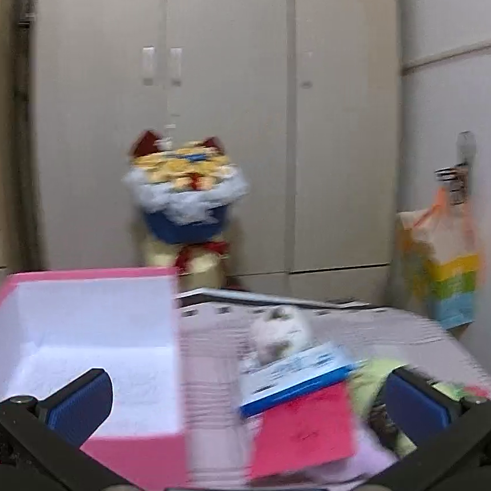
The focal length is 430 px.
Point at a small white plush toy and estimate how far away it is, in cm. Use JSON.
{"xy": [282, 331], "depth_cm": 47.7}
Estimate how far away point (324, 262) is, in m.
1.298
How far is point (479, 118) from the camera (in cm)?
84.5
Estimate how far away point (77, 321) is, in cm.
50.6
